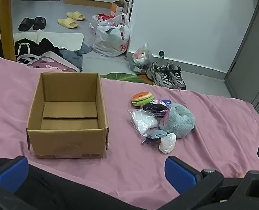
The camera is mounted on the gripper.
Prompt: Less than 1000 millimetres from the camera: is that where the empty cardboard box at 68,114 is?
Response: yes

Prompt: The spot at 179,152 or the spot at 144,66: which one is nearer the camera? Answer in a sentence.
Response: The spot at 179,152 sits closer.

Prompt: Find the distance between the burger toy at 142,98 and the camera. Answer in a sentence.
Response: The burger toy at 142,98 sits about 539 millimetres away.

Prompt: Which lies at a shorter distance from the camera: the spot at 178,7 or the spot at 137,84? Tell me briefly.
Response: The spot at 137,84, by the look of it.

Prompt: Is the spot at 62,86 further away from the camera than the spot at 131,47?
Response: no

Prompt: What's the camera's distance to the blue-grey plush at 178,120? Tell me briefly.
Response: Approximately 480 millimetres.

